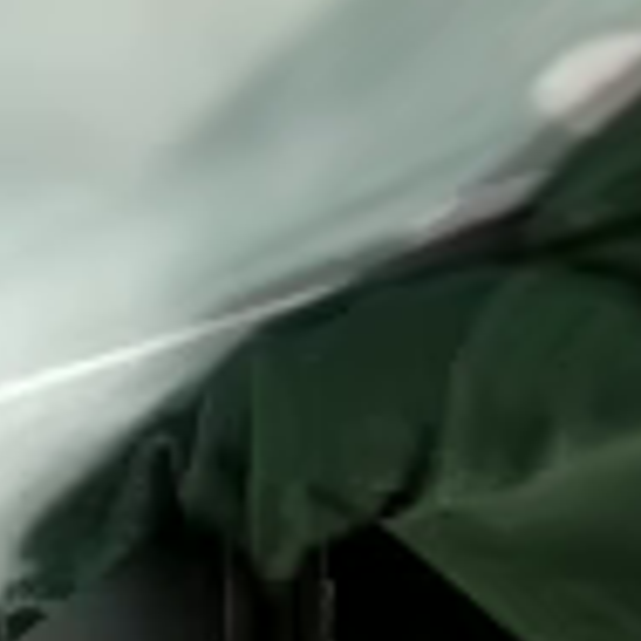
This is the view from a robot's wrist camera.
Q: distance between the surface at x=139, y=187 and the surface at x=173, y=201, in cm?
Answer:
About 0.4 cm
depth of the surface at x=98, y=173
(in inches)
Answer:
About 4.7 in
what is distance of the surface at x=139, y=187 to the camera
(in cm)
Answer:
About 12.2 cm
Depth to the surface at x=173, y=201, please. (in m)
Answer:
About 0.125 m
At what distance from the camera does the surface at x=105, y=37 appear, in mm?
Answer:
About 107 mm
